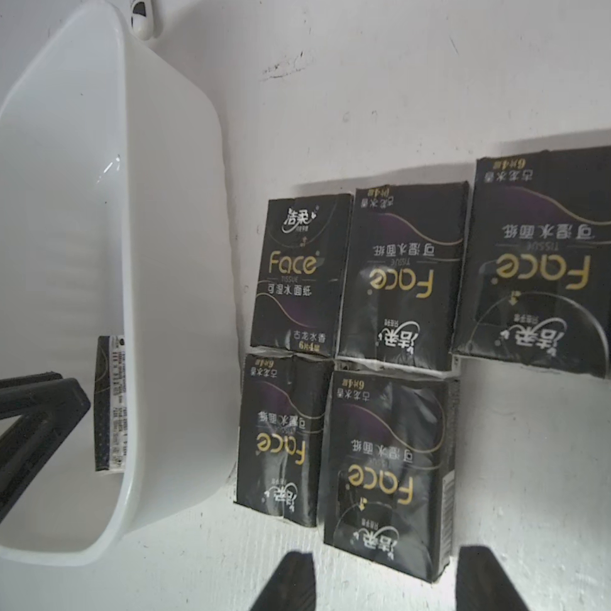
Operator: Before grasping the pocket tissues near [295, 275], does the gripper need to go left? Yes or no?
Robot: Yes
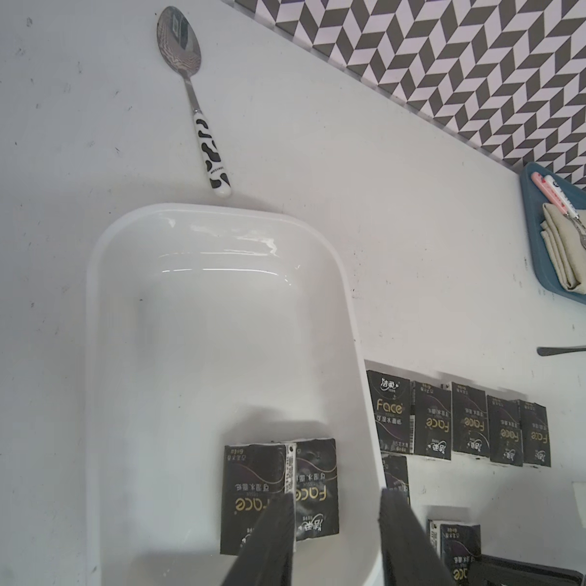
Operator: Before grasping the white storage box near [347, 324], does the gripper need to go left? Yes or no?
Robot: No
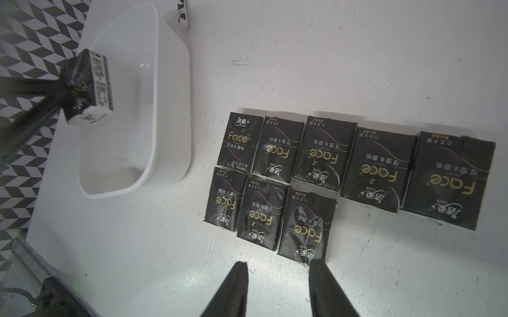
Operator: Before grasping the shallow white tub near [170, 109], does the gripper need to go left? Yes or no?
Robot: Yes
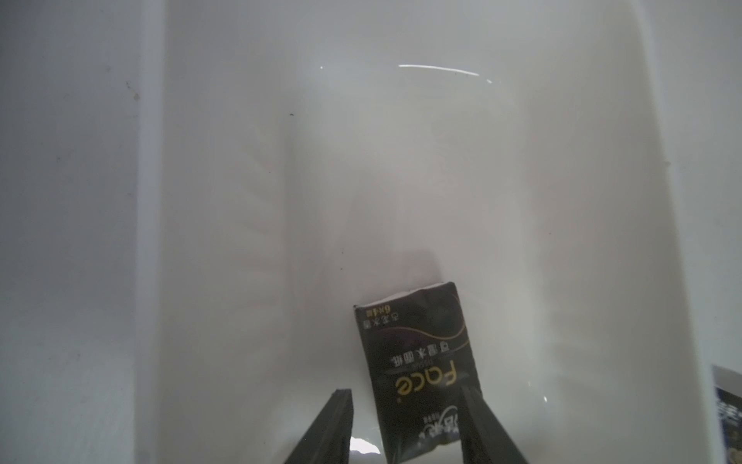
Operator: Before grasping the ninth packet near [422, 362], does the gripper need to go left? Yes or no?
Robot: No
